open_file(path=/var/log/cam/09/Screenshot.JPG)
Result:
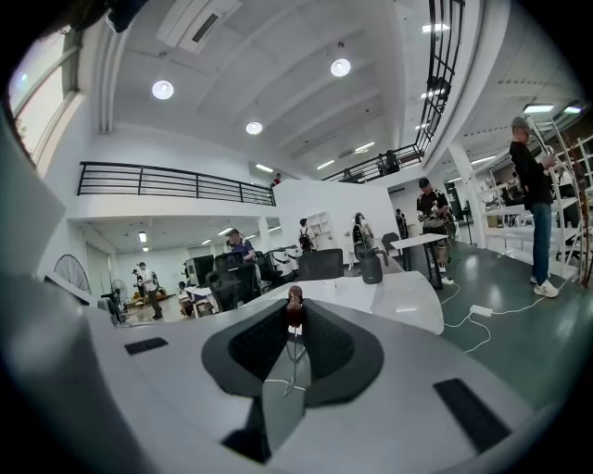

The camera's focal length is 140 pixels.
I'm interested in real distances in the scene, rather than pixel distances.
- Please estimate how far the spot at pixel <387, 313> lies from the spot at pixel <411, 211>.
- 17.5 ft.
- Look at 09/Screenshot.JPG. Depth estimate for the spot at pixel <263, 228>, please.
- 15.7 ft.
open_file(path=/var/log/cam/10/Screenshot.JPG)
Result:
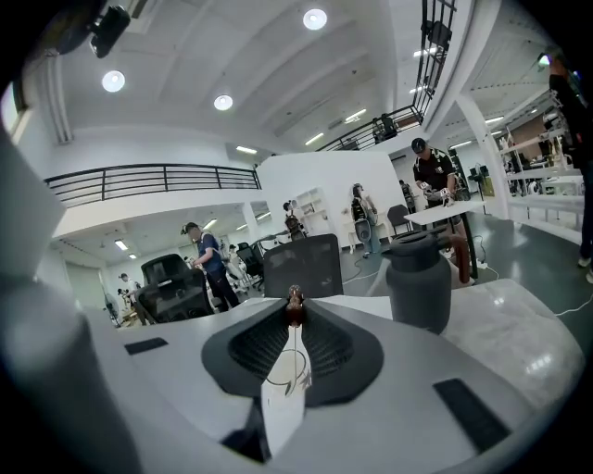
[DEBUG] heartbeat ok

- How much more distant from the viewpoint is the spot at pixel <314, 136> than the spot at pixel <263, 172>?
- 4.6 ft.
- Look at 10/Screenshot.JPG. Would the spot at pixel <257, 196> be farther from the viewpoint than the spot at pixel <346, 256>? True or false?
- True.
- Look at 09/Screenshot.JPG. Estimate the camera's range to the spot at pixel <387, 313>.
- 1.5 ft.
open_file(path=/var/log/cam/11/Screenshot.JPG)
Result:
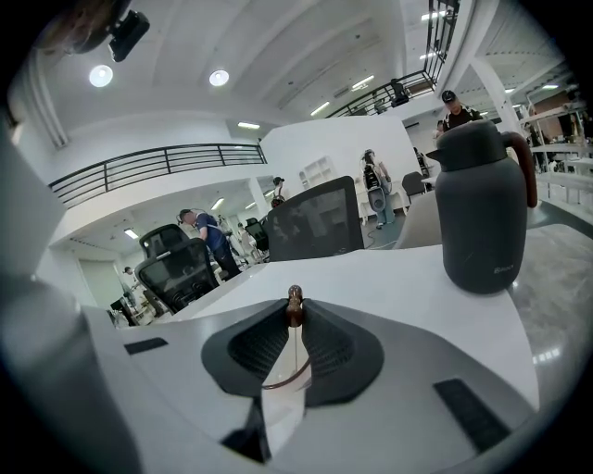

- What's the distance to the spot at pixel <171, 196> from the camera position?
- 8.4 ft.
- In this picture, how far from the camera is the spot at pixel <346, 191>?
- 1.5 ft.
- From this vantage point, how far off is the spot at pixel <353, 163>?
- 9.2 ft.
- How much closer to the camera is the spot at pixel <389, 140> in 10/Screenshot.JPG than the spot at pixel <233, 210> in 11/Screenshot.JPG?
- 6.2 ft.
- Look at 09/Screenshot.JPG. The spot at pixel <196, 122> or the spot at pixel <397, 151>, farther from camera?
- The spot at pixel <397, 151>.
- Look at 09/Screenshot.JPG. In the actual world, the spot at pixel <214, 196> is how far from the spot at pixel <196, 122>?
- 9.1 ft.
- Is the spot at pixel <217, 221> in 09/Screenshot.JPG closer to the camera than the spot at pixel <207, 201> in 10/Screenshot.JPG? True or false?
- False.
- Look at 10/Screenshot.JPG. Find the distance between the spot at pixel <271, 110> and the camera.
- 14.0 ft.
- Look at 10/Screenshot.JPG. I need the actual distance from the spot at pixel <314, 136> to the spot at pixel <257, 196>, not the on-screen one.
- 13.8 ft.
